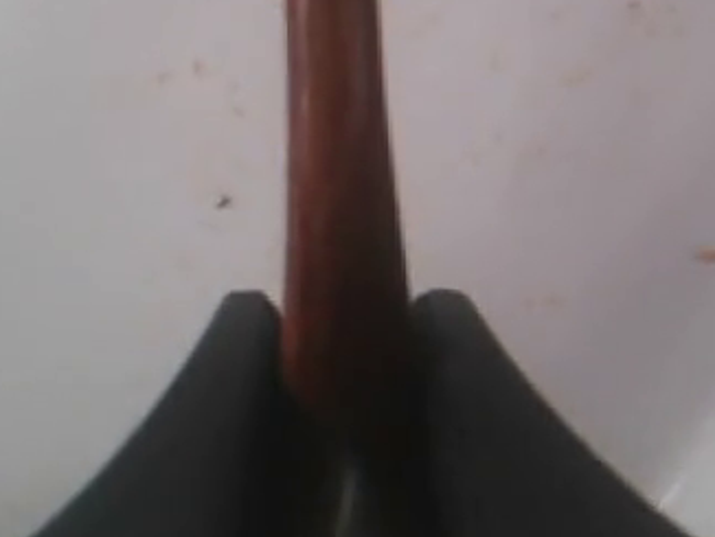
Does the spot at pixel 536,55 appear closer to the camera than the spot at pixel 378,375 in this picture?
no
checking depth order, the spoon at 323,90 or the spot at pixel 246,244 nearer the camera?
the spoon at 323,90
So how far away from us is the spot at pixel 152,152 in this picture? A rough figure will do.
177 mm
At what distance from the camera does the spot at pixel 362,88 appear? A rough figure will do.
101 mm
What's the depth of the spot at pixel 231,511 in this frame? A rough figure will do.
81 mm
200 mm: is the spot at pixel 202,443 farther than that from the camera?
no
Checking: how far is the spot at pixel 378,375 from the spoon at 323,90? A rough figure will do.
27 mm
